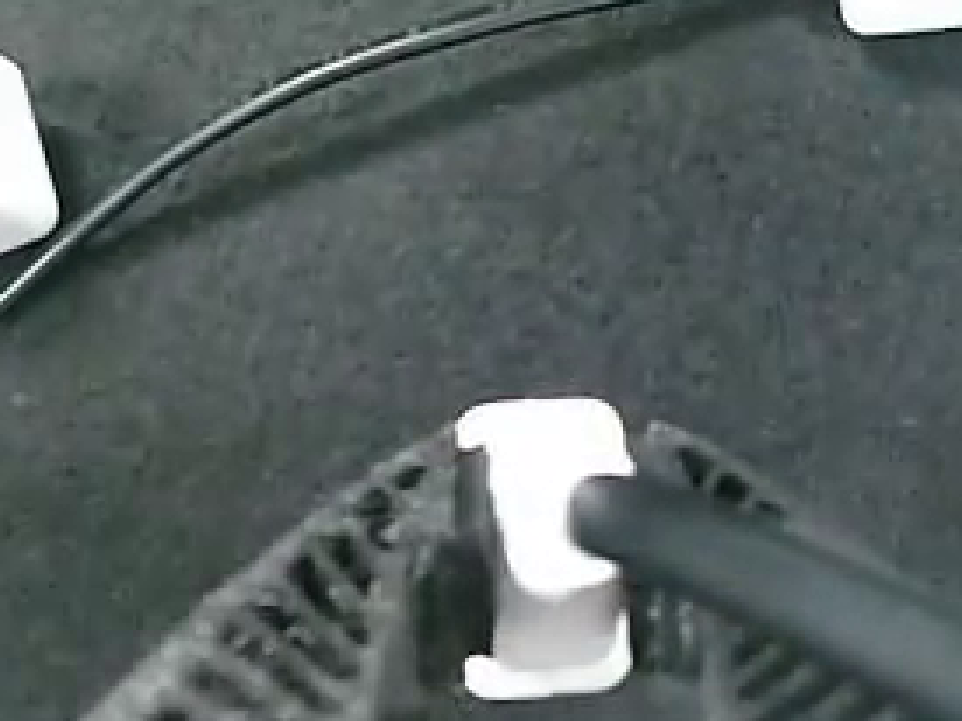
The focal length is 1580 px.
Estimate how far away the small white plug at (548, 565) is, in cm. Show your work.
Real span ≈ 2.4 cm
Endpoints: (544, 401), (552, 695)
Span in the image = sqrt((552 - 544)^2 + (695 - 401)^2) = 294 px
Depth = focal length * real span / span in the image = 1580 * 2.4 / 294 = 12.9 cm
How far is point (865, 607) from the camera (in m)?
0.10
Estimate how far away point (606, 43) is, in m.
0.24
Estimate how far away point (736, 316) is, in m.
0.22
